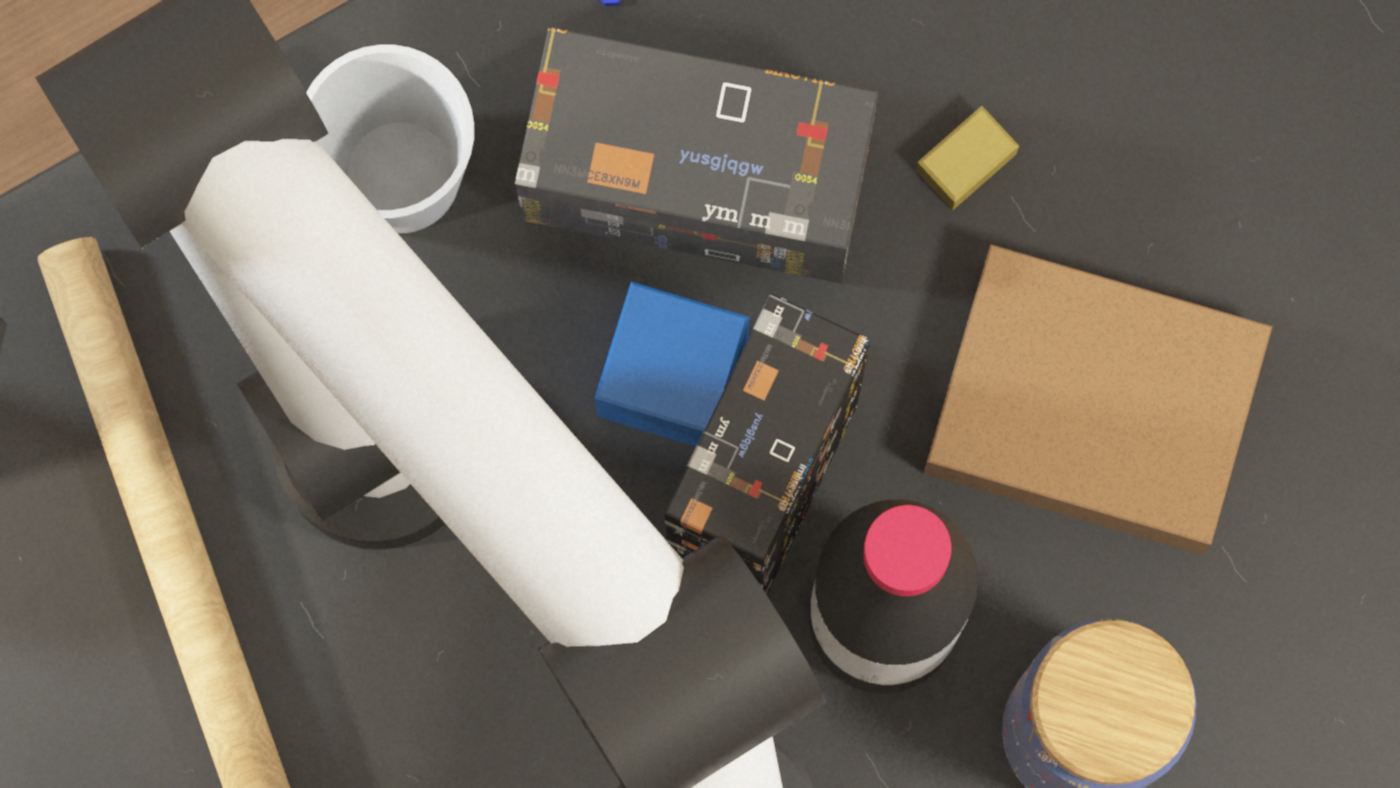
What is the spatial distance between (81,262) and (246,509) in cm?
12.0

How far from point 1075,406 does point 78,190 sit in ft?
1.369

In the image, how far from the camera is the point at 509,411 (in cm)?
130.5

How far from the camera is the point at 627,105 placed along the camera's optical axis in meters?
1.678

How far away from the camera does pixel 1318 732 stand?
5.614ft

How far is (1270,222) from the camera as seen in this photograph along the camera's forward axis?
1.745 m

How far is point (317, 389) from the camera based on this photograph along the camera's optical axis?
1.516 metres

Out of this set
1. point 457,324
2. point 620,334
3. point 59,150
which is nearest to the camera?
point 457,324

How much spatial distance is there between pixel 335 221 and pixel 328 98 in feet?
1.308

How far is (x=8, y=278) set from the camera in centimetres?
174.3

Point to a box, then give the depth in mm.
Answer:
(770,438), 1569 mm

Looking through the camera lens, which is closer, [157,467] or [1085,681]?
[1085,681]

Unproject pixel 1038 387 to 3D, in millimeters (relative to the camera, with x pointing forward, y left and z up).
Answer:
(1699, -135, 3)

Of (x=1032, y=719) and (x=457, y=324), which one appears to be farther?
(x=1032, y=719)

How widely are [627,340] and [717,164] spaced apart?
0.079m

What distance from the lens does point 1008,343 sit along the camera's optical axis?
1.702 meters

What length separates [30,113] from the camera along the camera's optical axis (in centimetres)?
253.4

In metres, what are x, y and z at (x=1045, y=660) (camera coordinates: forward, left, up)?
(1.579, -0.128, -0.099)
